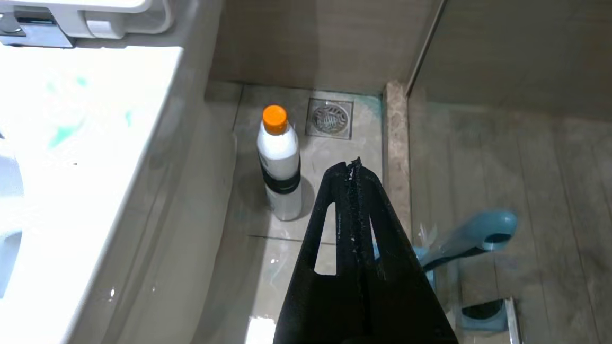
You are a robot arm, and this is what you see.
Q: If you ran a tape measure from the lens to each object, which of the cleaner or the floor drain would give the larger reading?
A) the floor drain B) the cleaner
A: A
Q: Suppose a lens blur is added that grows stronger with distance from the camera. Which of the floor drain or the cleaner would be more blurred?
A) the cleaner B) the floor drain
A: B
